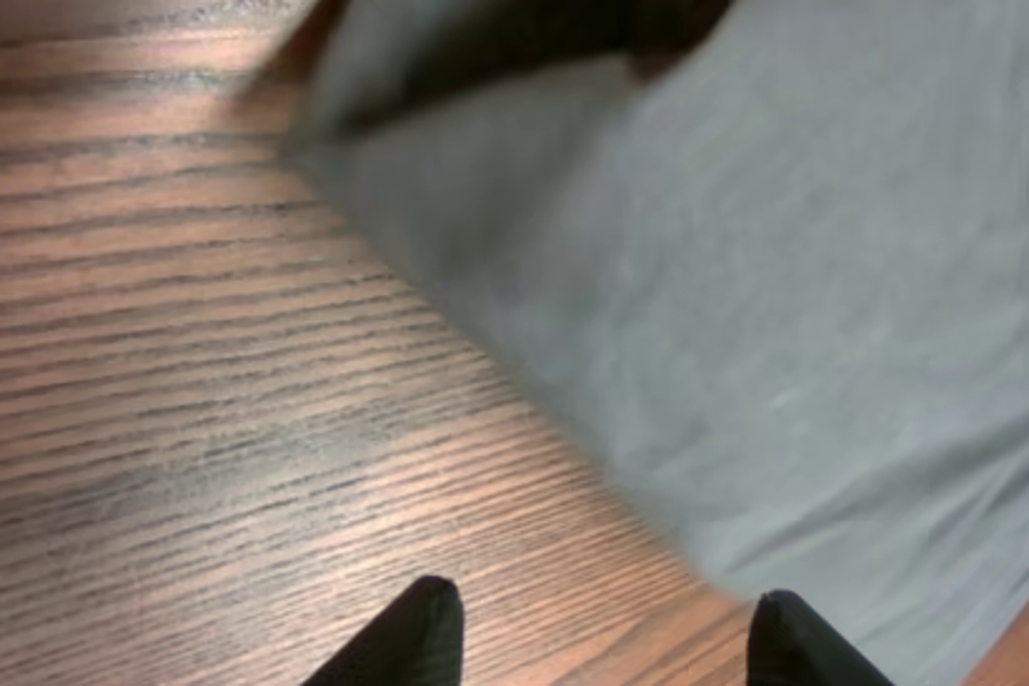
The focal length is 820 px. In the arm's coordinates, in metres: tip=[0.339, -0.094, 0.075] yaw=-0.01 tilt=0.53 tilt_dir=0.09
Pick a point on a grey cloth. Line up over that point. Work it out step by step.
Grey cloth: pixel (849, 244)
Where the gripper would land: (389, 349)
Gap right in the picture ≈ 0.125 m
Gap up in the picture ≈ 0.005 m
Picture right, in the arm's axes = (cos(yaw), sin(yaw)) = (cos(-0.01), sin(-0.01)) = (1.000, -0.010)
Picture up, in the arm's axes = (-sin(yaw), cos(yaw)) = (0.010, 1.000)
Move = gap right × picture right + gap up × picture up = 0.125 × (1.000, -0.010) + 0.005 × (0.010, 1.000) = (0.125, 0.004) m
New position = tip + move = (0.339, -0.094) + (0.125, 0.004) = (0.464, -0.090) m
Distance to move = √(0.125² + 0.004²) = 0.125 m
Lined up before the move (within 0.02 m)? 0.125 ≥ 0.02, so no
